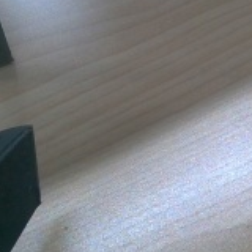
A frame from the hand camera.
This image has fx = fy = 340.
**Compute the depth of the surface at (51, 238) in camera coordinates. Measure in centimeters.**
About 11.4 centimeters.

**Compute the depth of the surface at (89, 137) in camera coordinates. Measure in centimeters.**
About 13.7 centimeters.

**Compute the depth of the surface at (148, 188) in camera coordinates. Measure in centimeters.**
About 12.3 centimeters.

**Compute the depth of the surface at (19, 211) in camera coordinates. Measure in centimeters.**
About 8.7 centimeters.

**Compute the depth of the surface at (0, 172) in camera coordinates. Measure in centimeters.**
About 7.7 centimeters.

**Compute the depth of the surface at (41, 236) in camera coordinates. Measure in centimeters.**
About 11.5 centimeters.

